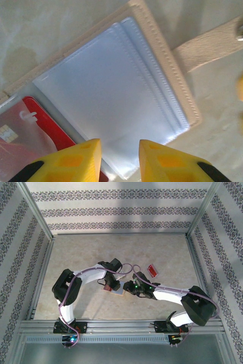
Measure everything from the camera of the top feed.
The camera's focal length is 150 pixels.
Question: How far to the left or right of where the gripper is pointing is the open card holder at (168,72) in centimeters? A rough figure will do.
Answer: right: 4 cm

